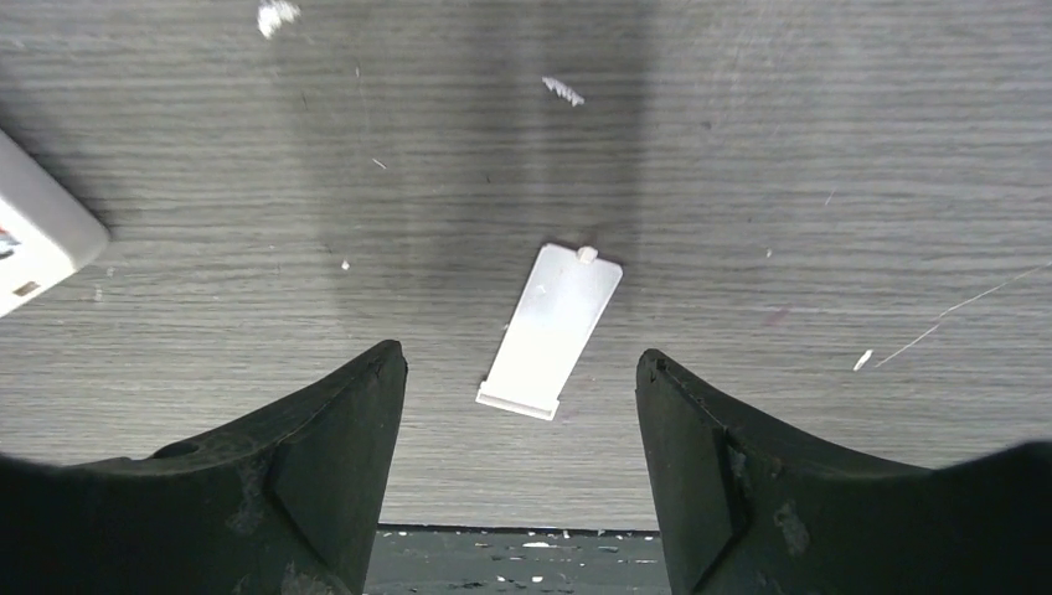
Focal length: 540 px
Prompt: Could a parallel gripper set to 6 centimeters close around the loose white battery cover?
(1) No
(2) Yes
Response: 2

